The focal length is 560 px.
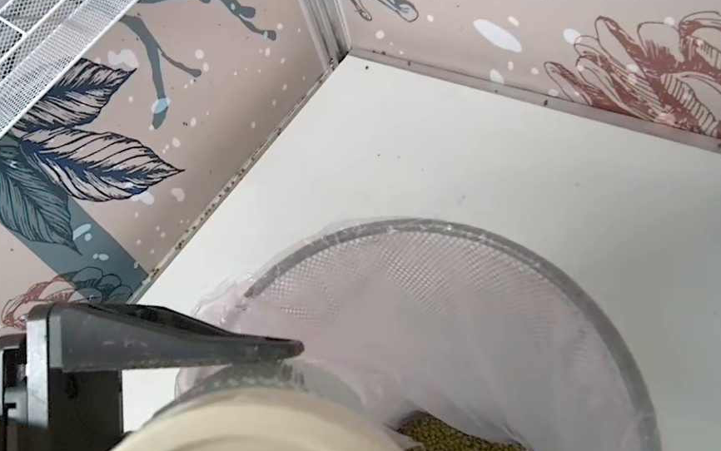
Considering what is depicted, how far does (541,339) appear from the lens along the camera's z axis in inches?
13.94

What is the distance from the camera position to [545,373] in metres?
0.373

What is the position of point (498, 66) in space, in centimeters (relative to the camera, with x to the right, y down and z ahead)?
(16.7, -19.2, 80.0)

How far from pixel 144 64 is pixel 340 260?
0.474 meters

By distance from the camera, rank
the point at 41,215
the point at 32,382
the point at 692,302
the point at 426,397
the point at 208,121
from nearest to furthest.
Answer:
the point at 32,382 → the point at 426,397 → the point at 692,302 → the point at 41,215 → the point at 208,121

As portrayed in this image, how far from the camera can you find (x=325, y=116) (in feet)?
2.758

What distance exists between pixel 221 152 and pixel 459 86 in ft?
1.148

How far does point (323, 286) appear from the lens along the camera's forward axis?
1.262ft

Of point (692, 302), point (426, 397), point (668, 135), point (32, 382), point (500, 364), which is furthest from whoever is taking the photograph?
point (668, 135)

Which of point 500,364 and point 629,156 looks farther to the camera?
point 629,156

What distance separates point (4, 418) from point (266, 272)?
8.25 inches

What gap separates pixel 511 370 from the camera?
0.410m

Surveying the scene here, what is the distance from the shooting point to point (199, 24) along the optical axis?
748mm

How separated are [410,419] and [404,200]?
0.269 metres

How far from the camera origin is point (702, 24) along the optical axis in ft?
2.054

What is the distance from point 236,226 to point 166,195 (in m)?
0.129

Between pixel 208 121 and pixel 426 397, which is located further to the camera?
pixel 208 121

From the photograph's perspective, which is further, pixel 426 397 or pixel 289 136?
pixel 289 136

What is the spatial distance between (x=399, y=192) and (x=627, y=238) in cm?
23.9

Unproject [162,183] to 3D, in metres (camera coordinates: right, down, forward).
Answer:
(-0.292, -0.058, 0.786)

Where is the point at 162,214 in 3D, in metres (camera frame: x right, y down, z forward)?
(-0.299, -0.016, 0.804)

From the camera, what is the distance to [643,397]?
280 millimetres

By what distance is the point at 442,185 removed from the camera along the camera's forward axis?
0.718 metres
